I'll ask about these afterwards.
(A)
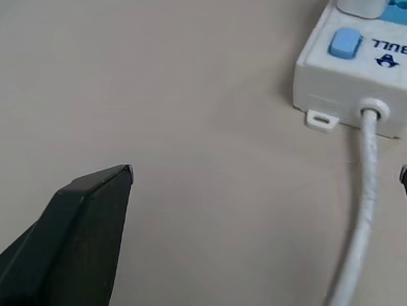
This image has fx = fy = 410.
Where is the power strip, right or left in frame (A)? Right.
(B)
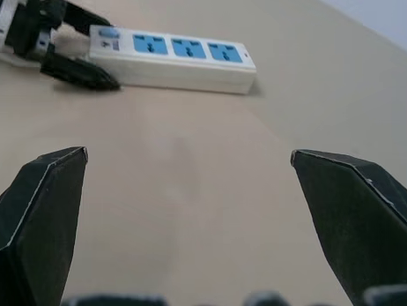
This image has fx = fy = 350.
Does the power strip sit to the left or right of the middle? Left.
